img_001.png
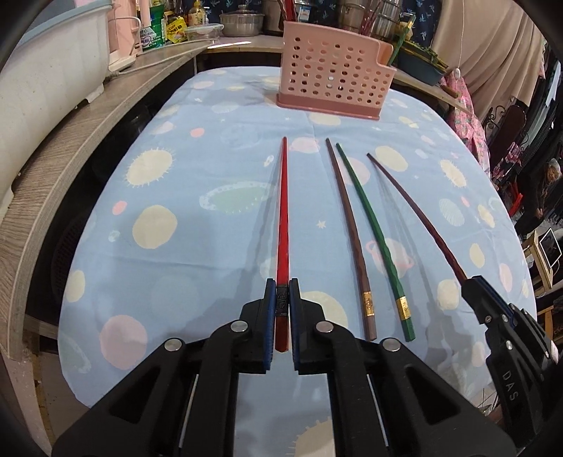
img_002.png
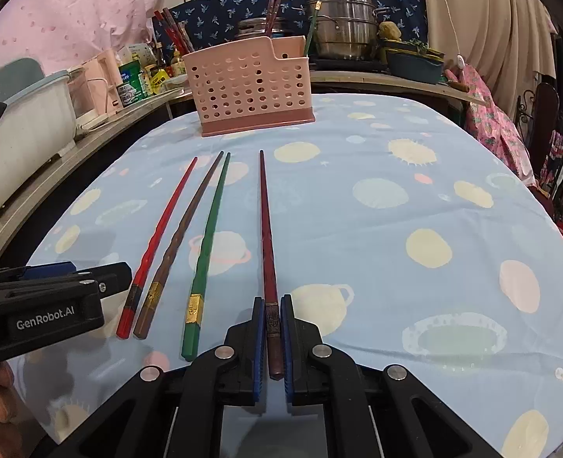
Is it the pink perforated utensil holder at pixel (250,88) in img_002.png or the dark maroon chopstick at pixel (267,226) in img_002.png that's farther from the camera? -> pink perforated utensil holder
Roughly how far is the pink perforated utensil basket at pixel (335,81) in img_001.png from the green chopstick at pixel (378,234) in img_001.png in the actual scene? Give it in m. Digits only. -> 0.244
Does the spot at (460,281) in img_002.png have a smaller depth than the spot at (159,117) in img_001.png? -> Yes
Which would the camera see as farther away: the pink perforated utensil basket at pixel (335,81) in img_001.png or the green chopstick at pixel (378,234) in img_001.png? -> pink perforated utensil basket
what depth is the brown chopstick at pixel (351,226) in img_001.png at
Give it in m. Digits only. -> 0.195
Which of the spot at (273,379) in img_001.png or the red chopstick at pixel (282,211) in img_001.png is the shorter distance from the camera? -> spot at (273,379) in img_001.png
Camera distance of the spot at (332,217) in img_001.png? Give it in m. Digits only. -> 0.201
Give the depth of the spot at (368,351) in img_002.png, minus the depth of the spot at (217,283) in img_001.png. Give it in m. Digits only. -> -0.056
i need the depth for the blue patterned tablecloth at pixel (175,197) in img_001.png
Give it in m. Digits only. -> 0.198
